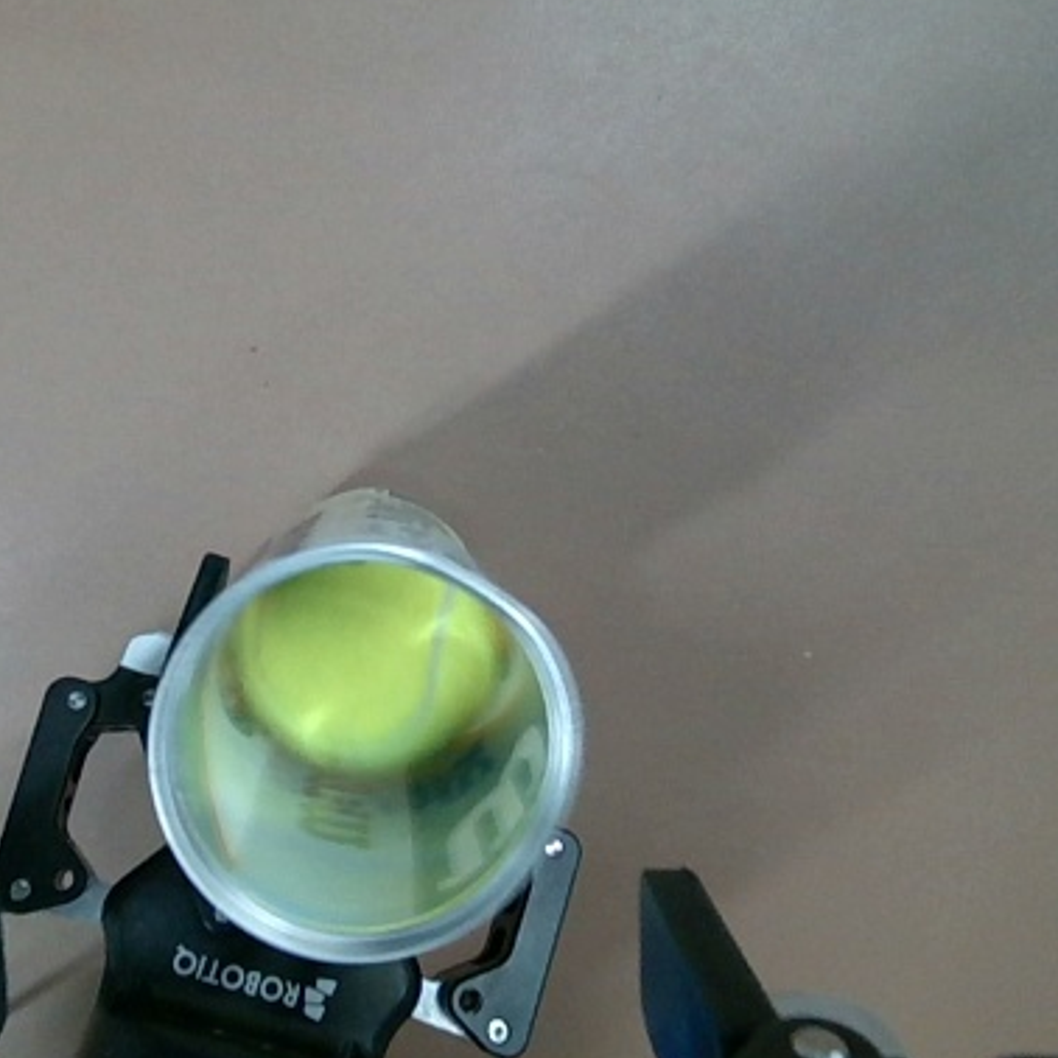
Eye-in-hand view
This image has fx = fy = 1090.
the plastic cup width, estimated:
7.4 cm
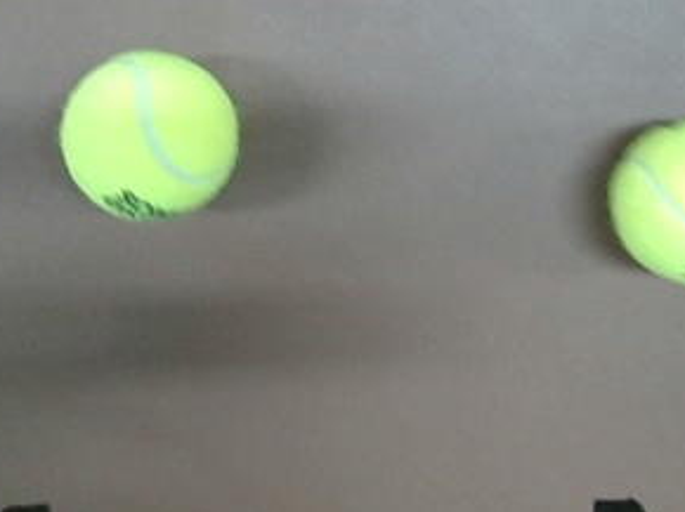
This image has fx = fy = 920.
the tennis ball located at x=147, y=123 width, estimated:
6.7 cm
